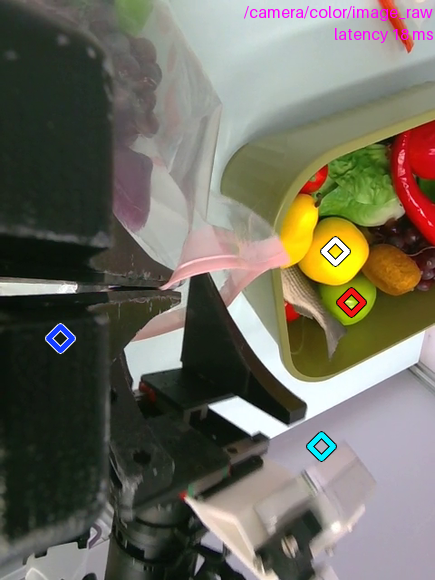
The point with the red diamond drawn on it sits 438 mm from the camera.
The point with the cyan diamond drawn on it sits 776 mm from the camera.
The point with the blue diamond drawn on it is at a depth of 32 mm.
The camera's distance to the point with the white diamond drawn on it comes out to 384 mm.
